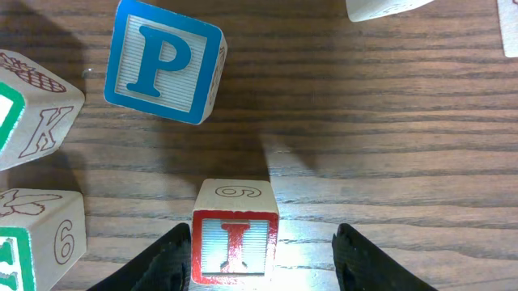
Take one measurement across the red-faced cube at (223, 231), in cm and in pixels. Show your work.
True size ≈ 2.8 cm
Edge pixels: (193, 231), (277, 231)
Size in pixels = 277 - 193 = 84 px
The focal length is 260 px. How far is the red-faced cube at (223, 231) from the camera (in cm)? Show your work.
Depth = focal length · true size / size in pixels = 260 · 2.8 / 84 = 8.7 cm
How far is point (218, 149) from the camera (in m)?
0.114
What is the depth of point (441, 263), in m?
0.136
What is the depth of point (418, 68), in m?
0.113
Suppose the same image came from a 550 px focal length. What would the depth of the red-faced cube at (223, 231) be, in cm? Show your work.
Depth = focal length · true size / size in pixels = 550 · 2.8 / 84 = 18.3 cm
